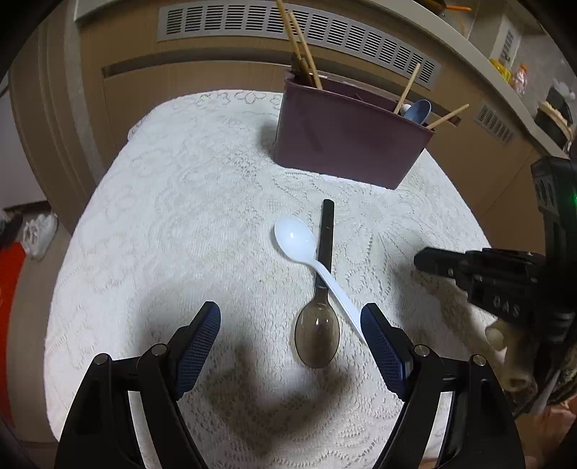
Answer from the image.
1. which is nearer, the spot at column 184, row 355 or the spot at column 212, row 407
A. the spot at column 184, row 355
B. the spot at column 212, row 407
A
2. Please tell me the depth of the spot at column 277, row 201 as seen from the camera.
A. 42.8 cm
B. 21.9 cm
B
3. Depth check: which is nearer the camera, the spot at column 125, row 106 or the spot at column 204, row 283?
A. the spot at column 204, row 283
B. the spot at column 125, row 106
A
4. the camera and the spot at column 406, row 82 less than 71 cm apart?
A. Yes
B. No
A
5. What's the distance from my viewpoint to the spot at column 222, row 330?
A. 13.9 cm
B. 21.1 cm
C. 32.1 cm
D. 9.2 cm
A
